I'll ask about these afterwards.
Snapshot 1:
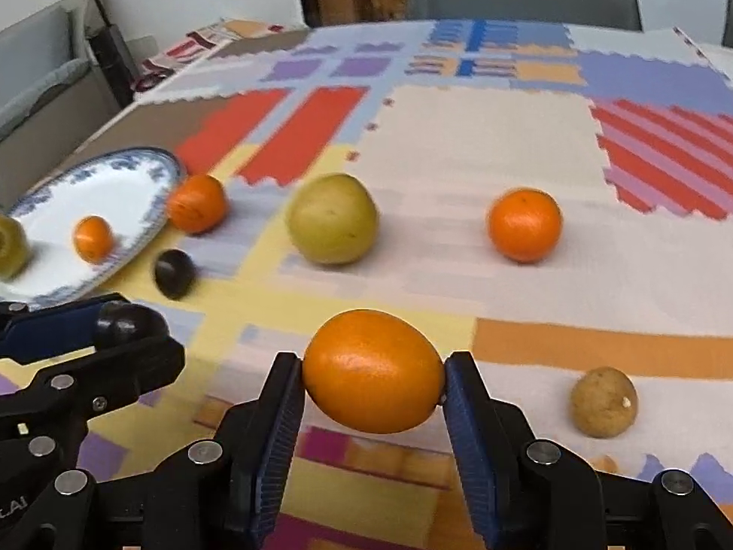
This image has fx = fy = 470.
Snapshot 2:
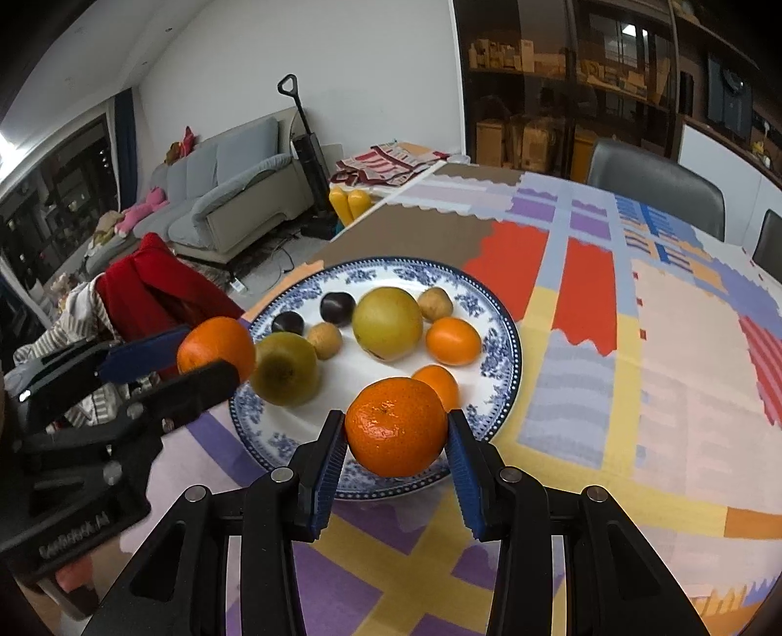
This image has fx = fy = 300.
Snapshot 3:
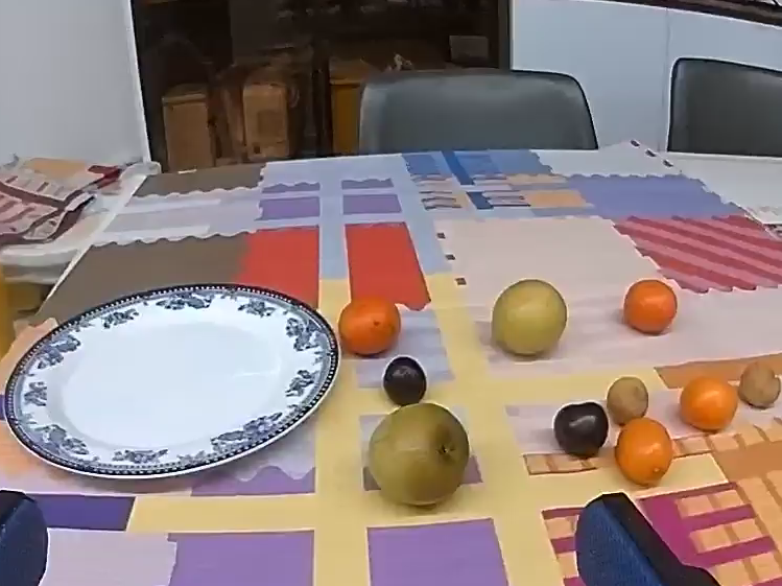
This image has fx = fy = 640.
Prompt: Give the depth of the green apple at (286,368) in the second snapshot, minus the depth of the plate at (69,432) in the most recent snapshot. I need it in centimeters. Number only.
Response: -17.6

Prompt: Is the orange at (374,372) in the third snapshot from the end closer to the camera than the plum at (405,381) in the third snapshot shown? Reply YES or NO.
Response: YES.

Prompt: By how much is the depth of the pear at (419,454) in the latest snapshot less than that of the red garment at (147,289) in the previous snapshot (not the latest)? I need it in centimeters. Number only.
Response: 4.7

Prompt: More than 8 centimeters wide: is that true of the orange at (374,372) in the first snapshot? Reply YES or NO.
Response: NO.

